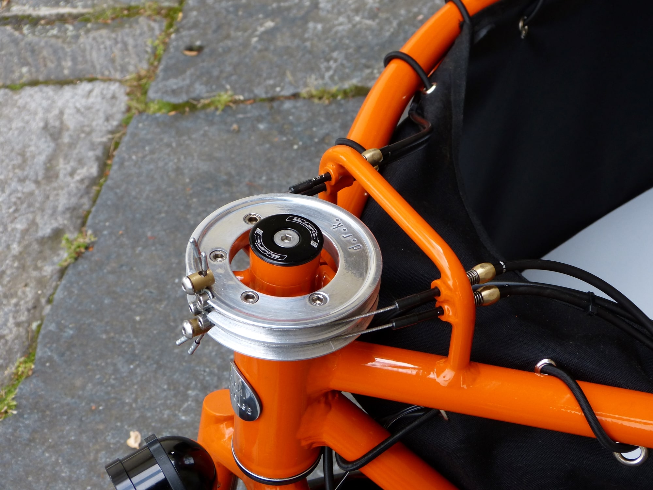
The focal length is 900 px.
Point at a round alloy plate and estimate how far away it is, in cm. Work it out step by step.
Pixel: (292, 312)
Opposite edges: (187, 271), (378, 282)
Apparent span = sqrt((378 - 187)**2 + (282 - 271)**2) = 191 px
True span ~ 9.5 cm
Distance from the camera = focal length * true span / apparent span = 900 * 9.5 / 191 = 44.8 cm
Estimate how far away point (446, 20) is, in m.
0.654
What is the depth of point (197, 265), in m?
0.446
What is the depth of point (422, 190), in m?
0.586
